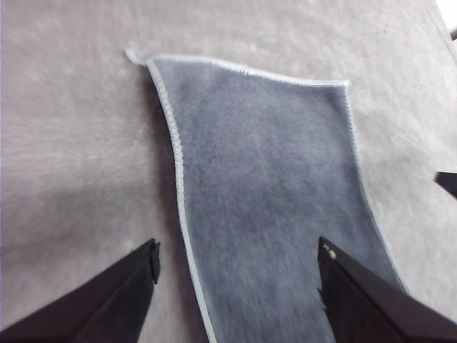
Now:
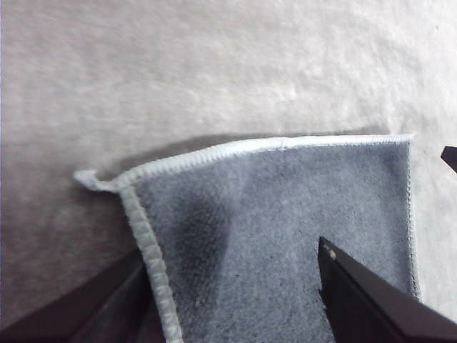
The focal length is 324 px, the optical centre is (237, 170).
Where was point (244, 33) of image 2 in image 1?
[218, 11]
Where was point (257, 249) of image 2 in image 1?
[229, 123]
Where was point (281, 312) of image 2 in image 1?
[247, 163]
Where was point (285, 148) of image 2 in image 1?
[248, 73]
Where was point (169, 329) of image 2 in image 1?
[174, 134]
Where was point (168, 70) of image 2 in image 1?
[173, 21]
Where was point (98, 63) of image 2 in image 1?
[137, 12]
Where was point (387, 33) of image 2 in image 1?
[332, 27]
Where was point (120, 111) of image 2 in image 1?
[147, 34]
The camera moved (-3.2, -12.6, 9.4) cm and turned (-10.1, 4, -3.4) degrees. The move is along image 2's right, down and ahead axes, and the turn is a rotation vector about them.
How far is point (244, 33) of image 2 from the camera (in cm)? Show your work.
Match in image 1: (218, 11)
Lens distortion: small
Corrected for the turn = (218, 11) rotated by (10.1, -4, 3.4) degrees = (204, -70)
Parallax in y = -70 - 33 = -103 px
Pixels from centre = -70 - 170 = -240 px
Depth = (focal length * move down - pixels from centre * move ahead) / parallax = (324 * (-12.6) - (-240) * 9.4) / (-103) = (-4082.4 - (-2256)) / (-103) = -1826.4 / (-103) = 17.7 cm
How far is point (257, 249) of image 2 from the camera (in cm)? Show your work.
Match in image 1: (229, 123)
Lens distortion: small
Corrected for the turn = (229, 123) rotated by (10.1, -4, 3.4) degrees = (210, 61)
Parallax in y = 61 - 249 = -188 px
Pixels from centre = 61 - 170 = -109 px
Depth = (focal length * move down - pixels from centre * move ahead) / parallax = (324 * (-12.6) - (-109) * 9.4) / (-188) = (-4082.4 - (-1024.6)) / (-188) = -3057.8 / (-188) = 16.3 cm
